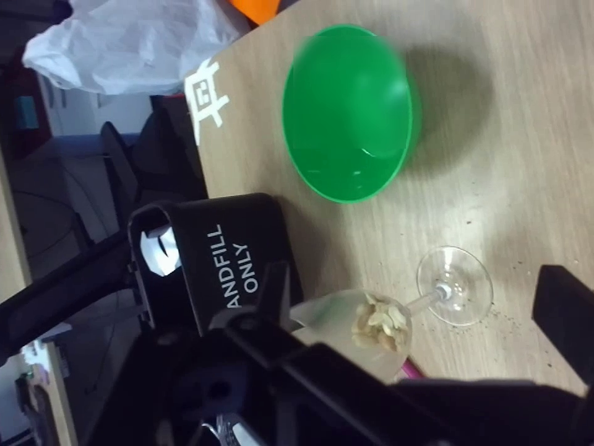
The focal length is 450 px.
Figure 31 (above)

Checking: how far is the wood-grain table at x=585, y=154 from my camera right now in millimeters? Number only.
335
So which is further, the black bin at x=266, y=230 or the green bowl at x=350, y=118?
black bin
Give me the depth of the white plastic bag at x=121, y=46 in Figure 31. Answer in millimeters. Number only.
770
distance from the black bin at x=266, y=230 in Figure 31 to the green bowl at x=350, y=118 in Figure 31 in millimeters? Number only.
180
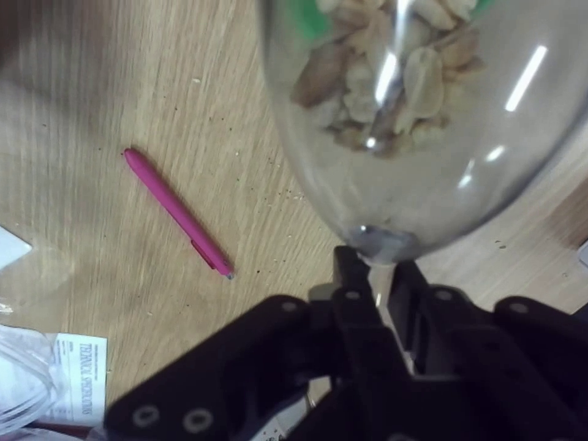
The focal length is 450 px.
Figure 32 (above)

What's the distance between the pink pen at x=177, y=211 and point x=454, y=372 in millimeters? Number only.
271
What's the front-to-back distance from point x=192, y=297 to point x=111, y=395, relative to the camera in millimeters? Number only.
124
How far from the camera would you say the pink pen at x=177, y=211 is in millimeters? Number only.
339
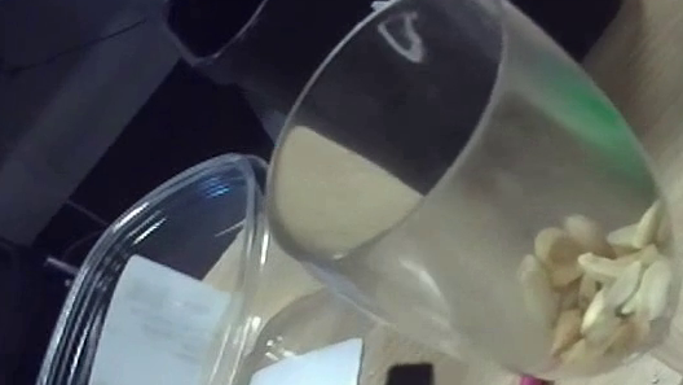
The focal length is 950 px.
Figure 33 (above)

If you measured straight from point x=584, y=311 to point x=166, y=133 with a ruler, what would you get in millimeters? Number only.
2771
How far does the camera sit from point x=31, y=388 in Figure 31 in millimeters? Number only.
2404
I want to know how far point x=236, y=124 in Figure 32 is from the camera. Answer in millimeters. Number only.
300
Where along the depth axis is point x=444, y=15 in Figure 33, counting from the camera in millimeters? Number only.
236
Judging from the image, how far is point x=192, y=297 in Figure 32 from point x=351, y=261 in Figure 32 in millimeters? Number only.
300
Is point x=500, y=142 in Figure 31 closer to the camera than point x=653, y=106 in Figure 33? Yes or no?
Yes.
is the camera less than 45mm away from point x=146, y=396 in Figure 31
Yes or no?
No.
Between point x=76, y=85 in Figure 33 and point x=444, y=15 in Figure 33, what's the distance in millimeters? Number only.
2788
